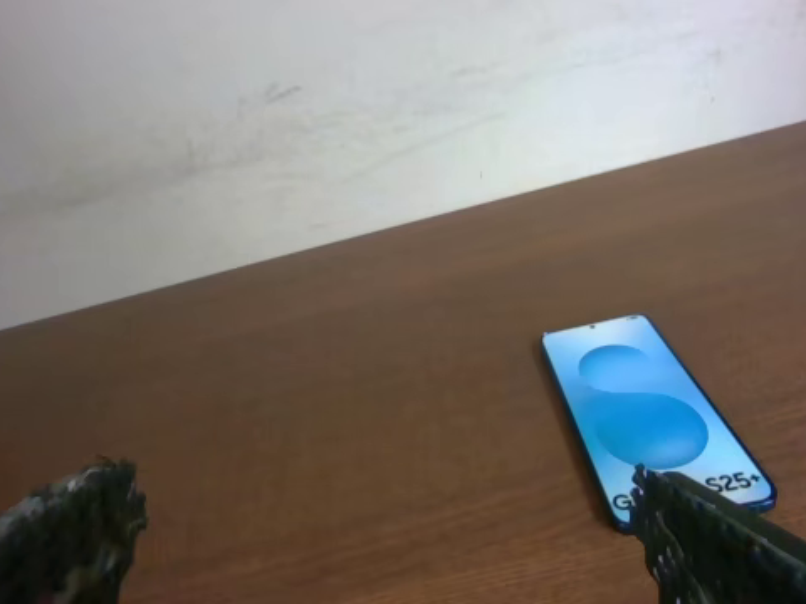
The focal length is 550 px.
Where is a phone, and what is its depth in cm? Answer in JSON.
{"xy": [650, 421], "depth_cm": 30.2}
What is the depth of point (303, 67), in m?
0.541
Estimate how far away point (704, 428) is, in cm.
29.0
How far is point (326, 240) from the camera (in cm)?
63.8
